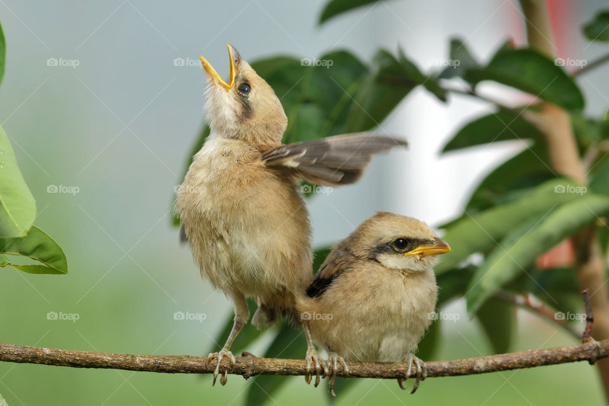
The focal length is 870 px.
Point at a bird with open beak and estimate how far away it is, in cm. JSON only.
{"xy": [259, 199], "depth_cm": 35.4}
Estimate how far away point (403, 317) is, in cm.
37.7
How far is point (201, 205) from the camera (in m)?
0.361
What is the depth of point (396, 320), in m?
0.377
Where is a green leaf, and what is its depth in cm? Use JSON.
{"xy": [495, 222], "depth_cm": 43.5}
